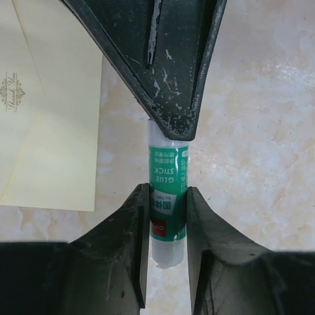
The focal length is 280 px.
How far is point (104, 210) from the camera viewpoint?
0.288 m

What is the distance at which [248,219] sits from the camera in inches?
11.41

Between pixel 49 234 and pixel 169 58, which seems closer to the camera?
pixel 169 58

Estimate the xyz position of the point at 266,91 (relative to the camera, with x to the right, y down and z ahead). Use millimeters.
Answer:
(106, -64, 271)

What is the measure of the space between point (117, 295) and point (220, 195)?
0.235 metres

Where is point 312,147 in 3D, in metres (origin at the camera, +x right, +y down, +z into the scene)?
(0.156, -0.010, 0.279)

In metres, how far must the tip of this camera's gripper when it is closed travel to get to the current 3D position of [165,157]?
0.029

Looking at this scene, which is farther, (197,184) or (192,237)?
(197,184)

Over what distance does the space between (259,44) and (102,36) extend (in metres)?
0.211

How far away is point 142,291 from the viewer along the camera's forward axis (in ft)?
0.371

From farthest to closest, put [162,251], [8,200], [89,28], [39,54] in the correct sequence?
[8,200] → [39,54] → [162,251] → [89,28]

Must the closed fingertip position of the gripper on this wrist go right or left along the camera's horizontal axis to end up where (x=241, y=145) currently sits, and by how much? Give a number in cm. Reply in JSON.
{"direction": "right", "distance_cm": 7.8}

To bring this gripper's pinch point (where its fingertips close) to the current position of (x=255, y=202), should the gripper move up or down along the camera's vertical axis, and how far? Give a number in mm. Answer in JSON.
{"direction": "down", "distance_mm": 27}

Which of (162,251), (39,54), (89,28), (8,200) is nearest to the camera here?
(89,28)

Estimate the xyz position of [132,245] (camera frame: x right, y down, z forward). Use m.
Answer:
(-0.007, 0.025, 0.082)

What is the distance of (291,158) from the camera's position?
0.280 m

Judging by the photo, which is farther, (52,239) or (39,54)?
(52,239)

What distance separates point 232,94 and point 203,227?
20.8 centimetres

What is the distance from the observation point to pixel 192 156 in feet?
0.919

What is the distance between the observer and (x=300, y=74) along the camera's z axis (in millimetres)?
269

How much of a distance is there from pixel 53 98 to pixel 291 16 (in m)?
0.238

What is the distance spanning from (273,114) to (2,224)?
0.959ft

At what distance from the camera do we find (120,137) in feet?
0.909

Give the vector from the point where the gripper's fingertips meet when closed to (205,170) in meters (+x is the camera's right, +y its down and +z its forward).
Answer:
(0.042, -0.007, 0.133)

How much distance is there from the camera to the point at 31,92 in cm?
27.0

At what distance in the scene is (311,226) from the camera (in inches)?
11.47

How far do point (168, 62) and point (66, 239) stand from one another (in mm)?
241
